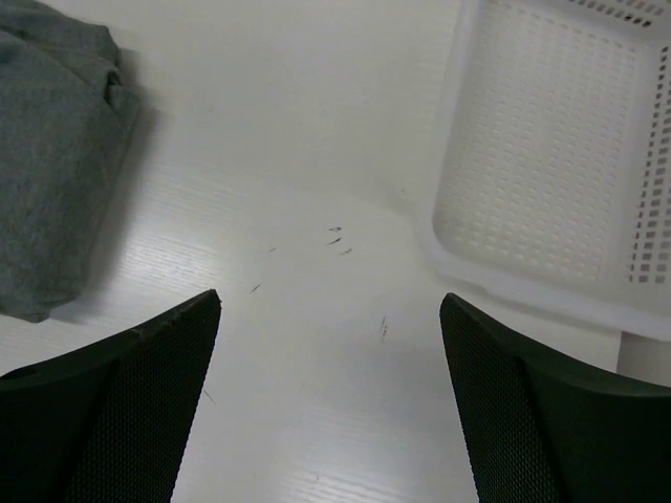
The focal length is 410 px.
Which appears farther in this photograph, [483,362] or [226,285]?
[226,285]

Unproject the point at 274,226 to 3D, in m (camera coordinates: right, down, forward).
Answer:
(-0.063, -0.019, 0.366)

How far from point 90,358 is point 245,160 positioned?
303mm

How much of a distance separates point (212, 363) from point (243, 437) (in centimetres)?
6.8

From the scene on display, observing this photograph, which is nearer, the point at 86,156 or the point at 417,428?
the point at 86,156

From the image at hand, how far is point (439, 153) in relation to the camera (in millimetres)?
290

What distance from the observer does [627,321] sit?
287mm

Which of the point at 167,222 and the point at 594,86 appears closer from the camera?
the point at 167,222

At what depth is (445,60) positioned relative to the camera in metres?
0.405

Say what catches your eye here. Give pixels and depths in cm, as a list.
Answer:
- basket (461, 157): 39.3 cm

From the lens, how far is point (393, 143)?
0.389 metres

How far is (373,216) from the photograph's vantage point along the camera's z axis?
14.91 inches

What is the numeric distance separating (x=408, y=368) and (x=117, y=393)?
31.0cm

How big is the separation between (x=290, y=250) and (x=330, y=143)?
10.7 cm

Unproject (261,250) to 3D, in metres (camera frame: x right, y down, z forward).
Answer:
(-0.073, 0.002, 0.363)

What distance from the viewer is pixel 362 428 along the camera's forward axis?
356 millimetres

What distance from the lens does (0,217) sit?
0.275 m

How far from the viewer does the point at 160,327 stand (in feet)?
0.350
